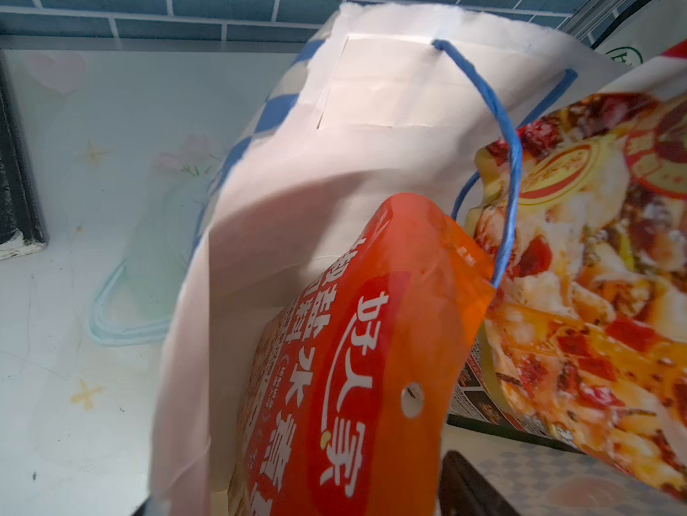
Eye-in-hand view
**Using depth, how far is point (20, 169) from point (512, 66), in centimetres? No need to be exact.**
38 cm

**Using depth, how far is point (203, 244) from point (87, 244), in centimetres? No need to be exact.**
28 cm

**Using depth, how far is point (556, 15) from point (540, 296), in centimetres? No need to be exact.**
66 cm

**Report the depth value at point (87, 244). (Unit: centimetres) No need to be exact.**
28 cm

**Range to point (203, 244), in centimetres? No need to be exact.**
8 cm

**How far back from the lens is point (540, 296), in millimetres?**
145 mm

